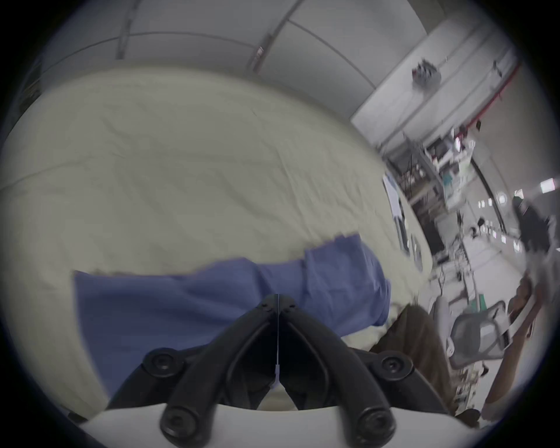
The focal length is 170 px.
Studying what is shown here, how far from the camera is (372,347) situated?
229 millimetres

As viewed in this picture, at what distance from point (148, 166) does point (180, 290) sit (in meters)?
0.165

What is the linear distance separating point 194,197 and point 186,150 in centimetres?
8.6

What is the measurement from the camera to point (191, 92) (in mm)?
281

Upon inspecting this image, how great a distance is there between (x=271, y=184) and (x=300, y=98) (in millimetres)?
697

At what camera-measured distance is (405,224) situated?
576 millimetres

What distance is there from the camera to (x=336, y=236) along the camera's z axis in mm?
287

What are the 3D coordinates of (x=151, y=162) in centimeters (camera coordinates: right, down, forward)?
(-17.3, -8.4, 17.0)

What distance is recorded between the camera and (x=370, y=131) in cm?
188.8

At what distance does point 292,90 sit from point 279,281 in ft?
3.173

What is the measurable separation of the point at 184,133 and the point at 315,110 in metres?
0.675

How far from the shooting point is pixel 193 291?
0.444ft

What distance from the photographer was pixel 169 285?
0.127 metres

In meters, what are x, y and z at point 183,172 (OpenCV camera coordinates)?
(-0.129, -0.069, 0.191)

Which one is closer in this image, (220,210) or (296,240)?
(220,210)

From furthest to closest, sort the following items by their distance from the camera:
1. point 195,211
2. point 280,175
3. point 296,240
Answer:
1. point 280,175
2. point 296,240
3. point 195,211

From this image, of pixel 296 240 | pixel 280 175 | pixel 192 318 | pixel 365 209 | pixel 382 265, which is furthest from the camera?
pixel 365 209

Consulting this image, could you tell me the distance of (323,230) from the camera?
277 mm

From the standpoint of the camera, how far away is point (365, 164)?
1.974ft

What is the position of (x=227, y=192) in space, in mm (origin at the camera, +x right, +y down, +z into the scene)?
(-70, -43, 214)

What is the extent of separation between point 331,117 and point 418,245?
2.594ft

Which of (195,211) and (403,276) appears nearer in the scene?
(195,211)
